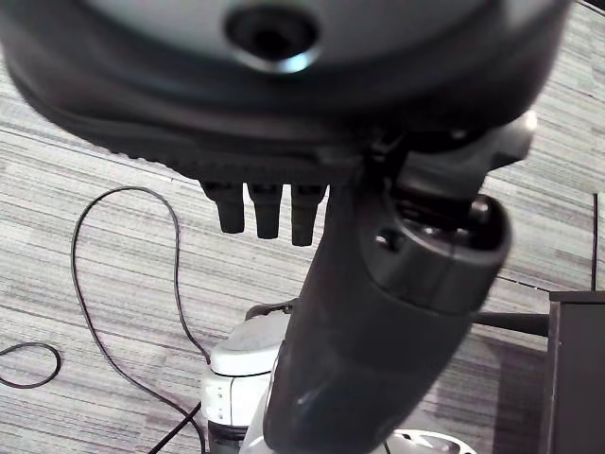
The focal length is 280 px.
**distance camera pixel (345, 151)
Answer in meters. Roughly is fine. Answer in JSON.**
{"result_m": 0.06}

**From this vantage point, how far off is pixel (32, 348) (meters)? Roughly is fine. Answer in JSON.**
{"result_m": 0.52}

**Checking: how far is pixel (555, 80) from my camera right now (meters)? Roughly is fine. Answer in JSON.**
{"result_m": 0.85}

